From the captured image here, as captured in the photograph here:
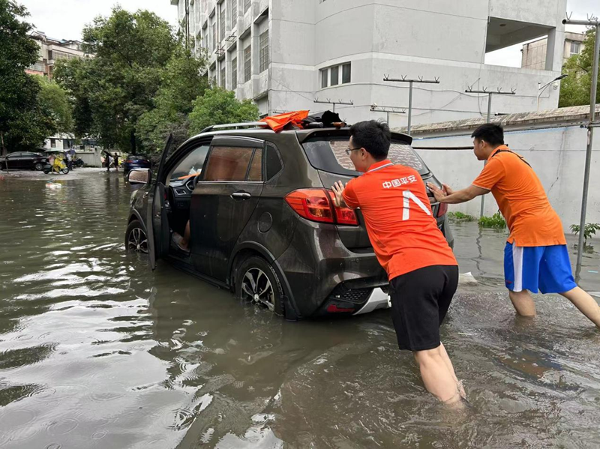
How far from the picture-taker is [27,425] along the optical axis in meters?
2.39

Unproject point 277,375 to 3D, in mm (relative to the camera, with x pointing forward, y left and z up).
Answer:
(2951, 149, -984)

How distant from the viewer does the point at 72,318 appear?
398 cm

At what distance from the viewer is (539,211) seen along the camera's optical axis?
3.68 meters

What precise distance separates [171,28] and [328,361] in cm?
3874

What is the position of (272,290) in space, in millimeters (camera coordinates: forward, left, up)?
(3635, 220, -531)

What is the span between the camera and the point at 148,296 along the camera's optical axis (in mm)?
4609

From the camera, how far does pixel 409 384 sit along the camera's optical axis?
2.81 metres

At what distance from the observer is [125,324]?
12.6ft

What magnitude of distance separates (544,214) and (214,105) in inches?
561

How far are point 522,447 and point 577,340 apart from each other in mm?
1682

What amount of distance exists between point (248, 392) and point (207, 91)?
1575cm

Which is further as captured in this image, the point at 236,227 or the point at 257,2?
the point at 257,2

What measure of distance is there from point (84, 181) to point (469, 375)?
25.6 m

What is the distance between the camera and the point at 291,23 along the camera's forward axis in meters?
22.1

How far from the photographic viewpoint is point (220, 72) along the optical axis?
110 ft

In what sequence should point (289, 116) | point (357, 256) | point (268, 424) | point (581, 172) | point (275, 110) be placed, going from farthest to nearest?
point (275, 110) > point (581, 172) > point (289, 116) > point (357, 256) > point (268, 424)

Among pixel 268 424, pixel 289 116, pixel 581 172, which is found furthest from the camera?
pixel 581 172

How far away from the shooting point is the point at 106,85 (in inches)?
1347

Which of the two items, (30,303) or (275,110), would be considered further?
(275,110)

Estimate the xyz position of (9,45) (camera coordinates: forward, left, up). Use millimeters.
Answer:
(30609, 19676, 12136)

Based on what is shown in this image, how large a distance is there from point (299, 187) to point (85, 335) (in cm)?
208

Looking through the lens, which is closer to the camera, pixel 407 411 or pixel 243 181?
pixel 407 411
